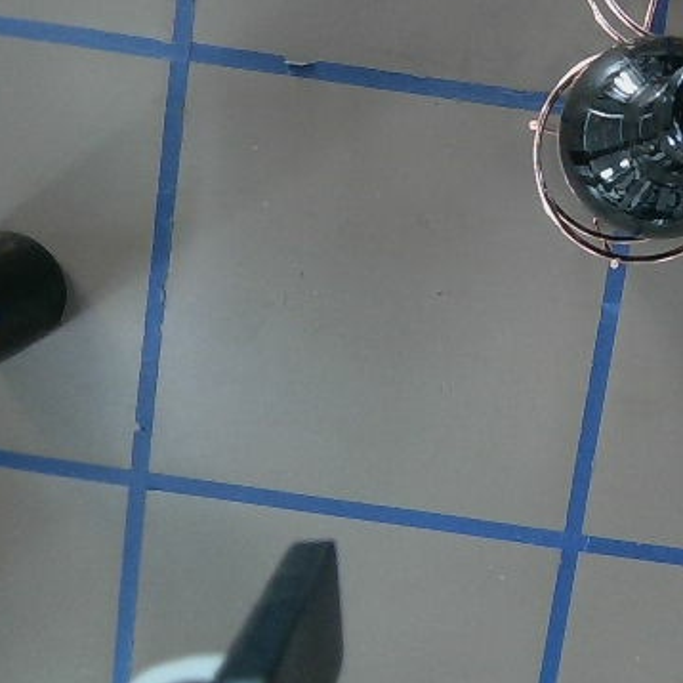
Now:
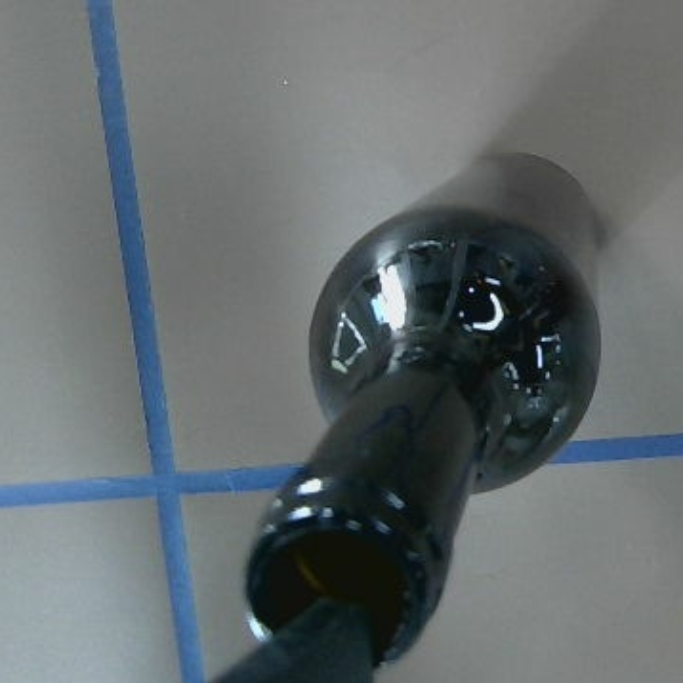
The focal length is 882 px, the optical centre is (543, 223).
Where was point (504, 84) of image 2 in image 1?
[18, 180]
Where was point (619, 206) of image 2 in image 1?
[89, 289]
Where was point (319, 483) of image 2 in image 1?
out of view
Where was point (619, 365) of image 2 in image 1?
[72, 406]
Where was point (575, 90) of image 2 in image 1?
[70, 196]
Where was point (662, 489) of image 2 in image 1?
[92, 505]
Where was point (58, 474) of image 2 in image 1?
out of view
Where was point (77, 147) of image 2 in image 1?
out of view
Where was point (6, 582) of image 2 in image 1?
out of view
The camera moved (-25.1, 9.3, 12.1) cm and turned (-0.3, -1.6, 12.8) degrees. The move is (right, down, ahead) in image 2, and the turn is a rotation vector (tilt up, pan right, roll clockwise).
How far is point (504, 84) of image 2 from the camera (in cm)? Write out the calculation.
Same point in image 1: (18, 180)
Lens distortion: small
Without the rotation = (18, 180) rotated by (0.3, 1.6, -12.8) degrees = (54, 289)
Disparity in x = 54 - 504 = -450 px
Pixels from centre = 54 - 543 = -489 px
Depth = (focal length · move right - pixels from centre · move ahead) / disparity = (882 · (-25.1) - (-489) · 12.1) / (-450) = (-22138.2 - (-5916.9)) / (-450) = -16221.3 / (-450) = 36.0 cm
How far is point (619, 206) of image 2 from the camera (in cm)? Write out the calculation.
Same point in image 1: (89, 289)
Lens distortion: small
Without the rotation = (89, 289) rotated by (0.3, 1.6, -12.8) degrees = (145, 378)
Disparity in x = 145 - 619 = -474 px
Pixels from centre = 145 - 543 = -398 px
Depth = (focal length · move right - pixels from centre · move ahead) / disparity = (882 · (-25.1) - (-398) · 12.1) / (-474) = (-22138.2 - (-4815.8)) / (-474) = -17322.4 / (-474) = 36.5 cm
